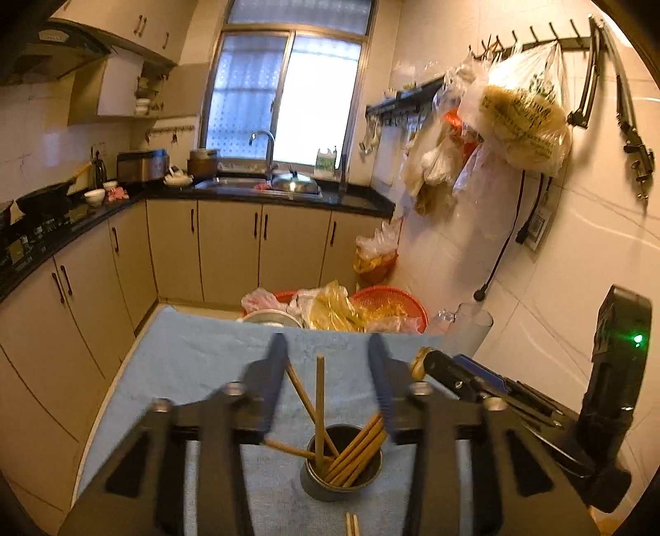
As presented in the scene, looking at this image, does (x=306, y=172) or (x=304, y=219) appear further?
(x=306, y=172)

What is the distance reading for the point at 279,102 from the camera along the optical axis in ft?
5.001

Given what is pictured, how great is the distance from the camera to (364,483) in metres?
0.191

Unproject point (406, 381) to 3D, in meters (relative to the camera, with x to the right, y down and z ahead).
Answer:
(0.032, 0.043, 0.093)

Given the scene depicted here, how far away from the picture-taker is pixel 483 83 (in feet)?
1.065

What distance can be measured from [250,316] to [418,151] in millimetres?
925

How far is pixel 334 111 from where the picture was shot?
1.609 m

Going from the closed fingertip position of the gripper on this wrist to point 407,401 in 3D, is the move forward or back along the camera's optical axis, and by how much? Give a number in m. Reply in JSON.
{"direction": "back", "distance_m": 0.048}

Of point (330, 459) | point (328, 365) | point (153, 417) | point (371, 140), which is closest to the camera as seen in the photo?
point (153, 417)

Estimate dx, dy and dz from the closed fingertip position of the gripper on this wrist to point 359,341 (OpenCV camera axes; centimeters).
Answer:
(6.6, 10.7, 39.6)

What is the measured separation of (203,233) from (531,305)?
1.483 m

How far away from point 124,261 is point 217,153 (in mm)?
920

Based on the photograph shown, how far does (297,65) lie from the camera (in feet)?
4.598

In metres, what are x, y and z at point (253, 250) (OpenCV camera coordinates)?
(-0.423, -0.135, 1.386)

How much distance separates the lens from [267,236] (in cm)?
135.2

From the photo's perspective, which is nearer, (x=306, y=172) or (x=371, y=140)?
(x=371, y=140)

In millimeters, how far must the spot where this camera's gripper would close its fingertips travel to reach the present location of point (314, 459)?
172

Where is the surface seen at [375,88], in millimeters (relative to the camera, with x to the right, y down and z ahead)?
(342, -1368, 1471)

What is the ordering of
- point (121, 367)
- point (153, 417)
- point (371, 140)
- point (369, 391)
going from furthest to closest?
point (371, 140) → point (121, 367) → point (369, 391) → point (153, 417)

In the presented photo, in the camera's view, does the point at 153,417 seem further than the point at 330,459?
No

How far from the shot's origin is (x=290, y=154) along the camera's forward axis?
1733 millimetres

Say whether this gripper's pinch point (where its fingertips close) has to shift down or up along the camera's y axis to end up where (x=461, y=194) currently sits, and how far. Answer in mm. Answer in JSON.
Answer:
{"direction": "up", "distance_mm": 240}

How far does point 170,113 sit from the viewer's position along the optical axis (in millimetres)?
1315

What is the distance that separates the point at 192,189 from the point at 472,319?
1.421 meters

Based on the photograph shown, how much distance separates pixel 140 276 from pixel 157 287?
0.251m

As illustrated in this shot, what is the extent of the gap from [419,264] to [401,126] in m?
0.817

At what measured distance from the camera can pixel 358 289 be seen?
1457 millimetres
